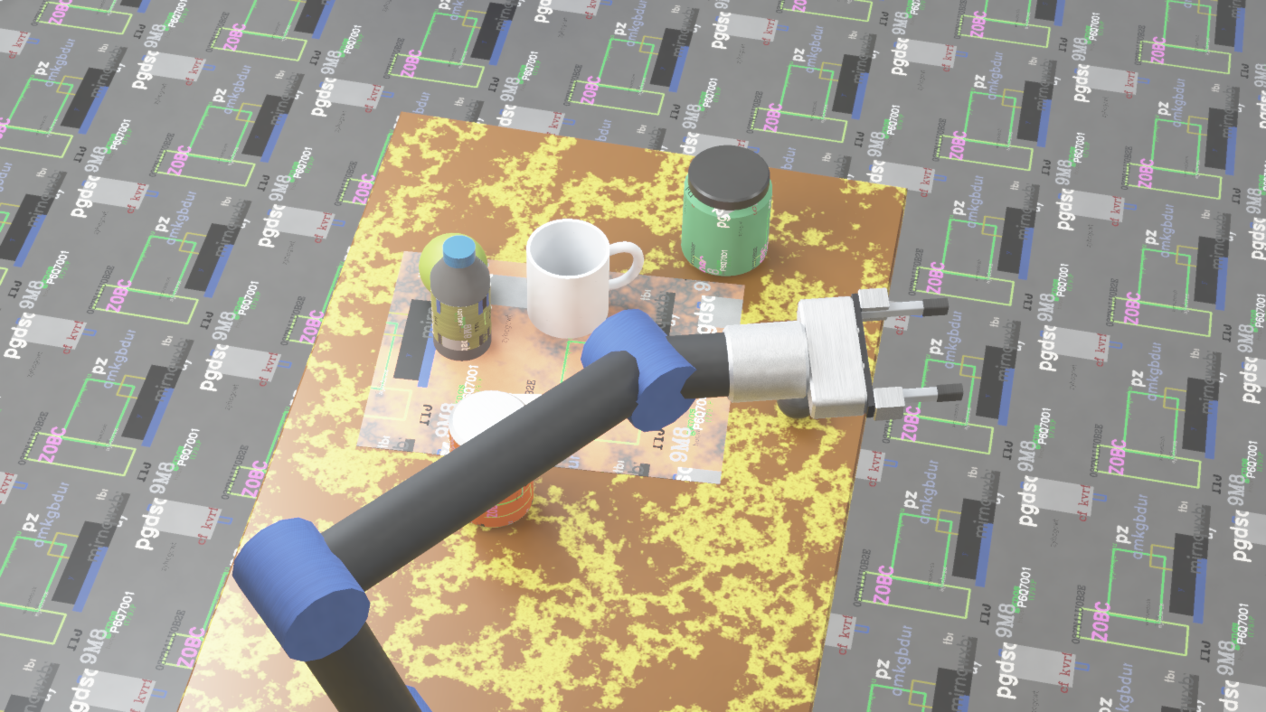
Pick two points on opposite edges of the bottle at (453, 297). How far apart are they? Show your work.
Actual size ~ 5.4 cm
Edges: (431, 298), (490, 297)
Apparent size = sqrt((490 - 431)**2 + (298 - 297)**2) = 59 px
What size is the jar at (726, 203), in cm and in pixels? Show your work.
Actual size ~ 12.5 cm
Edges: (723, 274), (730, 145)
Apparent size = sqrt((730 - 723)**2 + (274 - 145)**2) = 129 px
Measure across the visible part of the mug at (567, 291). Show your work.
Actual size ~ 11.2 cm
Edges: (548, 334), (597, 227)
Apparent size = sqrt((597 - 548)**2 + (334 - 227)**2) = 118 px
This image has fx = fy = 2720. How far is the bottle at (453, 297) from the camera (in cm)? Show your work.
Distance from the camera = focal length * actual size / apparent size = 2720 * 5.4 / 59 = 248.9 cm
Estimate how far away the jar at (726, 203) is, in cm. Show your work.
Distance from the camera = focal length * actual size / apparent size = 2720 * 12.5 / 129 = 263.6 cm
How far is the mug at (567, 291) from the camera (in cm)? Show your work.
Distance from the camera = focal length * actual size / apparent size = 2720 * 11.2 / 118 = 258.2 cm
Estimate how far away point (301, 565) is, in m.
1.902
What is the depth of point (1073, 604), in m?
3.482
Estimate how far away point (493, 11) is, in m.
4.231
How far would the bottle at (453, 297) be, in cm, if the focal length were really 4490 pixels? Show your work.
Distance from the camera = focal length * actual size / apparent size = 4490 * 5.4 / 59 = 410.9 cm
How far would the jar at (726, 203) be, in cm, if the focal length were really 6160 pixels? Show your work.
Distance from the camera = focal length * actual size / apparent size = 6160 * 12.5 / 129 = 596.9 cm
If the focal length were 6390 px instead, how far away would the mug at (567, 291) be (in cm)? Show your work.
Distance from the camera = focal length * actual size / apparent size = 6390 * 11.2 / 118 = 606.5 cm
